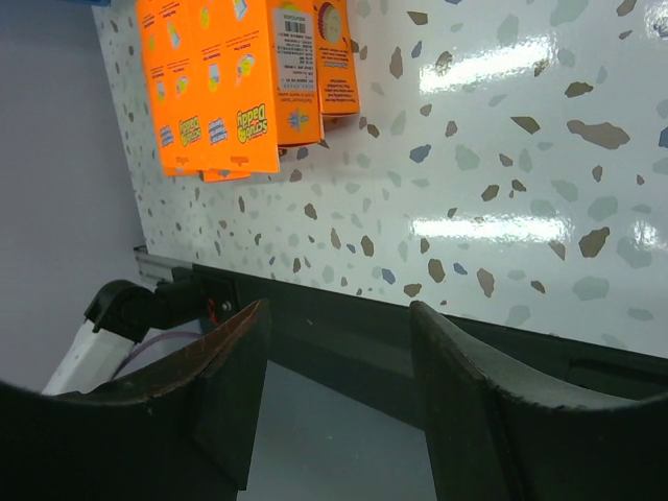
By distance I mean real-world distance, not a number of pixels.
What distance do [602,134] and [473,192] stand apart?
0.269 feet

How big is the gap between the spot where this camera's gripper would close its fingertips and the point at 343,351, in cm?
27.6

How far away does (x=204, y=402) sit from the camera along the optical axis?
0.076m

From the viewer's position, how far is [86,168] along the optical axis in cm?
74.4

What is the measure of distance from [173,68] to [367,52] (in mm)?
173

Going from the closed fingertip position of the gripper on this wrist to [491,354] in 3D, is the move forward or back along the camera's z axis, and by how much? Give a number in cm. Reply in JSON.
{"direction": "back", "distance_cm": 5.7}

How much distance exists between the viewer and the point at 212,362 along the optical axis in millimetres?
86

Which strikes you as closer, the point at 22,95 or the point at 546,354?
the point at 546,354

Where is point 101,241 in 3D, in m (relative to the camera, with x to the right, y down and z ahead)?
(-0.460, -0.029, 0.778)

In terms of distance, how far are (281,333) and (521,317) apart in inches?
11.69

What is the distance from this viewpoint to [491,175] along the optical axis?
26.5 centimetres

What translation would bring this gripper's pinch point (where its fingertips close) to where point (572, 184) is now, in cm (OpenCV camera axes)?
(13.3, -5.9, 8.3)

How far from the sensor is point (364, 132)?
1.084 ft

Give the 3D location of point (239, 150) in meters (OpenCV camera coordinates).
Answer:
(-0.079, -0.081, 0.313)

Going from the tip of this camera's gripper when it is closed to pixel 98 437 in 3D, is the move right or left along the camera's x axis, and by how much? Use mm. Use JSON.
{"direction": "left", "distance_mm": 28}

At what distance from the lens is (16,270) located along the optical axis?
692mm

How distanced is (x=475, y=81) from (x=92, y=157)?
737 mm

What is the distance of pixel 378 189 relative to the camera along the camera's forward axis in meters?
0.336

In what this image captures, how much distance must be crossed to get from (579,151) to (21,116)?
2.691 feet

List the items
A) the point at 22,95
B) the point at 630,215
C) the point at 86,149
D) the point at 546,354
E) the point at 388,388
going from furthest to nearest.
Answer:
the point at 86,149 → the point at 22,95 → the point at 388,388 → the point at 546,354 → the point at 630,215

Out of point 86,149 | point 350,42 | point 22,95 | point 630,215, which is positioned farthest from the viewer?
point 86,149

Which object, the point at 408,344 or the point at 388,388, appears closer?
the point at 408,344

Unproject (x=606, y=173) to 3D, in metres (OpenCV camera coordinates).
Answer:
(0.142, -0.045, 0.219)

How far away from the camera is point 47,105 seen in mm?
695

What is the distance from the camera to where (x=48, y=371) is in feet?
2.430

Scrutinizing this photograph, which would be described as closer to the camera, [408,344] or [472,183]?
[472,183]

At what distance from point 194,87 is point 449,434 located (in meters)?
0.339
